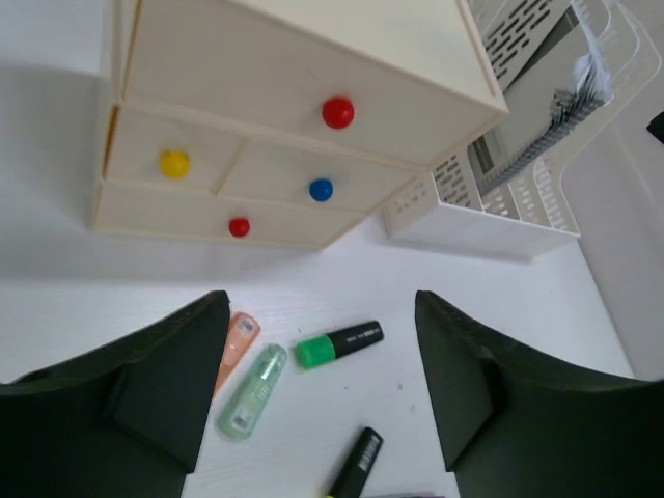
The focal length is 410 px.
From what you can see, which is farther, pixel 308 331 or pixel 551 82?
pixel 551 82

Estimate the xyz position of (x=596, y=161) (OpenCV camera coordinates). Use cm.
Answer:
(52.6, -18.8, 81.0)

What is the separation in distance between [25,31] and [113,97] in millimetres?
253

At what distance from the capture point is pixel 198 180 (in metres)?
0.285

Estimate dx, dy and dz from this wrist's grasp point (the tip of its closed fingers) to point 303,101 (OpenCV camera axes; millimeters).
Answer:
(-12, -104, 81)

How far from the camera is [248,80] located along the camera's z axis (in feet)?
0.687

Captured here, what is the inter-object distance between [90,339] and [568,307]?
712mm

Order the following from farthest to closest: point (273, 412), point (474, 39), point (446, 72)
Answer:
point (273, 412) → point (474, 39) → point (446, 72)

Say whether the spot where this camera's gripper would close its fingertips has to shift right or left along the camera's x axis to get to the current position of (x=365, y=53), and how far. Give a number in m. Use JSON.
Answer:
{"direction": "right", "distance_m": 0.022}

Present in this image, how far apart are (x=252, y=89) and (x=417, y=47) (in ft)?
0.335

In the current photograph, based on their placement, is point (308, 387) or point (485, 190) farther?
point (485, 190)

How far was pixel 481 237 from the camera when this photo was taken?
0.565m

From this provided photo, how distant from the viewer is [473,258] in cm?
60.1

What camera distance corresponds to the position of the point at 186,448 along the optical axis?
0.357 feet

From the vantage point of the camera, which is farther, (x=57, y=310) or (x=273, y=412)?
(x=273, y=412)

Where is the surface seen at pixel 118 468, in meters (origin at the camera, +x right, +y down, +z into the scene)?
(-0.041, 0.041, 0.077)

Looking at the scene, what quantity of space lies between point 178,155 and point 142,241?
0.126 meters

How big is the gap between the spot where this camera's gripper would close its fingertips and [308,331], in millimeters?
261

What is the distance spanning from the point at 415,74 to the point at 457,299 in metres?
0.378

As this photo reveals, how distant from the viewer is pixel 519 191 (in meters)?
0.631

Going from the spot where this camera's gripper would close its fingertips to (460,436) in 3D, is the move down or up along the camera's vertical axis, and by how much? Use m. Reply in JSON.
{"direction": "down", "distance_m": 0.028}

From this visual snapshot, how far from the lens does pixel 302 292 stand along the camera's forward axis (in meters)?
0.417

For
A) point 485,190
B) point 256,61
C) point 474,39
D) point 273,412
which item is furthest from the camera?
point 485,190

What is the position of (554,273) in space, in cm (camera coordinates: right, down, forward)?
(39.4, 3.3, 72.3)

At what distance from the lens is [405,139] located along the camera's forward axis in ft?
0.926

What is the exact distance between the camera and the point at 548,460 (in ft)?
0.199

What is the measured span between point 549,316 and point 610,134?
41.2 cm
